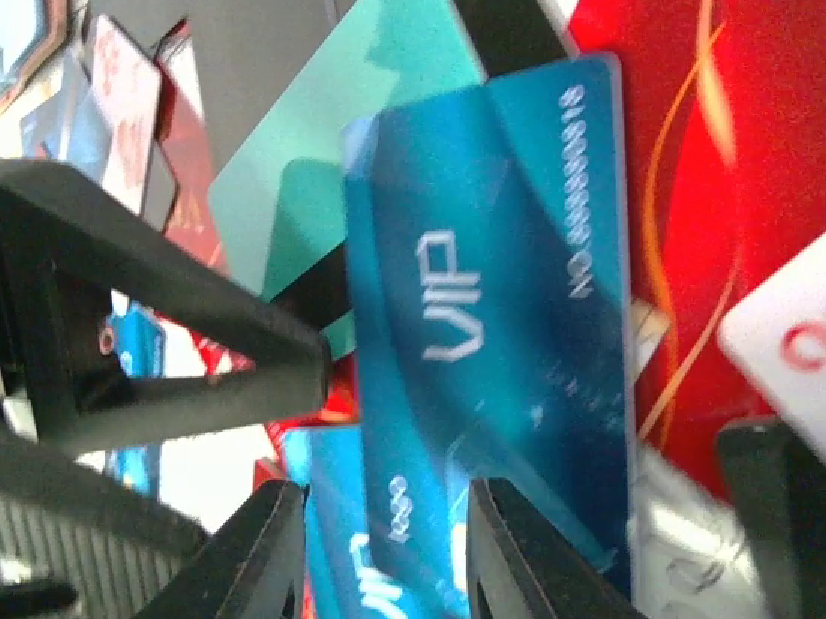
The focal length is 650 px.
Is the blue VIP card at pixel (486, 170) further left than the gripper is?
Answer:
no
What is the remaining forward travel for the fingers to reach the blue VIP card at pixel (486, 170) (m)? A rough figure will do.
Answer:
Around 0.02 m forward.
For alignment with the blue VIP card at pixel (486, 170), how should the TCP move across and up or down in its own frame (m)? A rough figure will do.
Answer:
It's 0.01 m right and 0.05 m up.
